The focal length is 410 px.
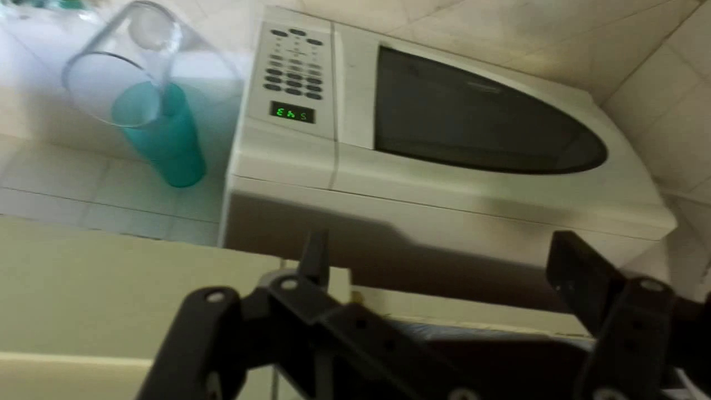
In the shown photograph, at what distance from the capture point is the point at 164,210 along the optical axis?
61.3 centimetres

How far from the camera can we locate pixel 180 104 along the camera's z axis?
0.508 metres

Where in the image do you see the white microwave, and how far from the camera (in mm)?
[356,183], 334 mm

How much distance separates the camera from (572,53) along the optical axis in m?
0.555

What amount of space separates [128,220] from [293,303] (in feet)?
1.857

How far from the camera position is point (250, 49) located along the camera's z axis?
51.6 cm

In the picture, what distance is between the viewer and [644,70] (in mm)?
575

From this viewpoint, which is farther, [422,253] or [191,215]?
[191,215]

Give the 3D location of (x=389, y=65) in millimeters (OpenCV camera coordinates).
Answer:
(38, -151, 458)

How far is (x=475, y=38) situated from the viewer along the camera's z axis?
527 millimetres

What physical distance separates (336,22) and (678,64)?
17.70 inches

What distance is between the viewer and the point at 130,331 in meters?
0.202

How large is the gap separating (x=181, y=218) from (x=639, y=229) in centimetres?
58.9

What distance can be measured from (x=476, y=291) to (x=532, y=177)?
0.551ft

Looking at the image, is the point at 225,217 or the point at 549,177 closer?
the point at 225,217

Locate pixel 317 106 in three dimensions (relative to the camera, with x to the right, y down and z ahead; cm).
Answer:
(-3.3, -8.2, 36.2)

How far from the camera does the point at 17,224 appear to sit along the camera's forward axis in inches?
8.66
